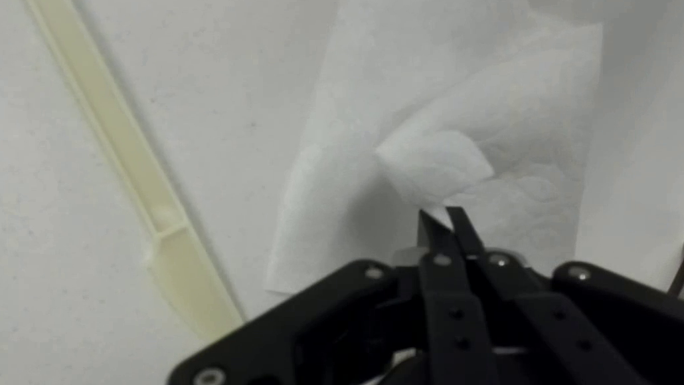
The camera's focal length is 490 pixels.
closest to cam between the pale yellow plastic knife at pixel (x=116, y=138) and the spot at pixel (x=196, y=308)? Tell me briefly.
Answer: Closer: the pale yellow plastic knife at pixel (x=116, y=138)
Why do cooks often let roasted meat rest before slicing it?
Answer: Resting helps the meat keep more of its juices when it is cut.
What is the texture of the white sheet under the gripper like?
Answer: Soft, creased and wrinkled
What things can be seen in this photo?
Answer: A pale yellow knife, a crumpled white tissue or napkin, and a black gripper are in view over a white surface.
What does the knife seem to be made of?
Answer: The knife seems to be made of plastic.
